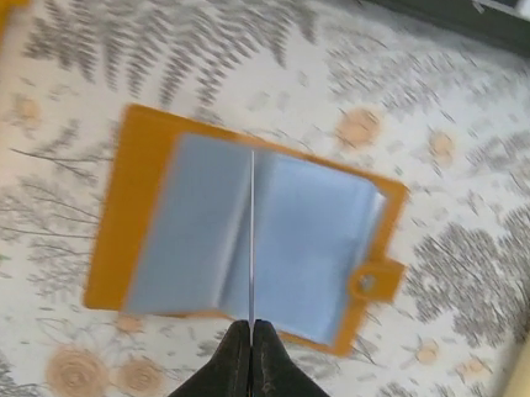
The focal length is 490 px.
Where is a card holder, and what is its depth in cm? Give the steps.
Position in the image: (173, 247)
Edges: (106, 204), (401, 271)
Span in the image = √((401 - 106)² + (271 - 204)²) = 303 px
True span ≈ 15.5 cm
Depth = focal length · true span / span in the image = 490 · 15.5 / 303 = 25.1 cm
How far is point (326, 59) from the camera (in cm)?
25.0
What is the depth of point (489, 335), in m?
0.280
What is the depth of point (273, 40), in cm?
25.0
